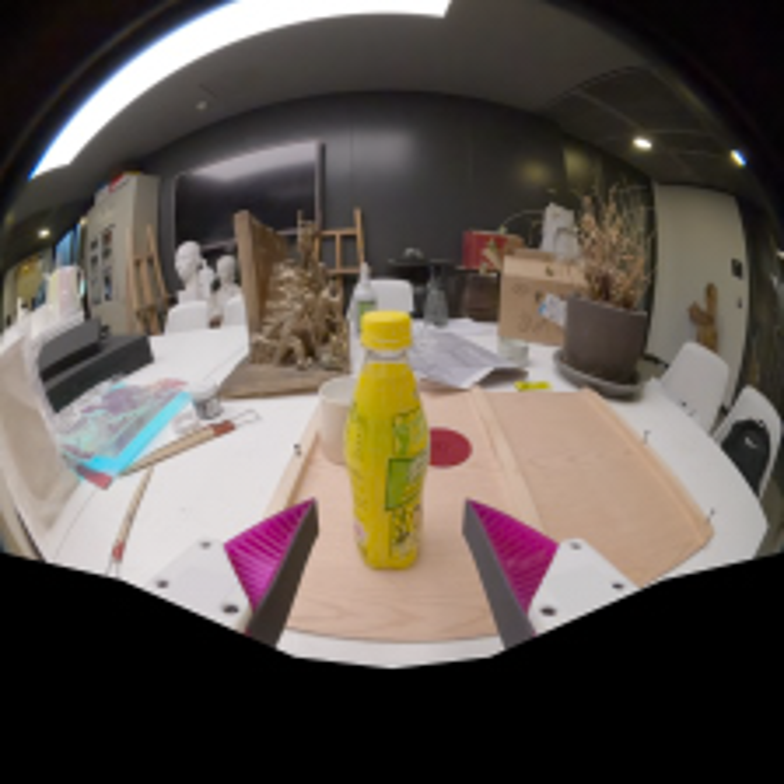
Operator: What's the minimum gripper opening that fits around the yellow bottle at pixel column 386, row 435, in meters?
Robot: 0.056 m
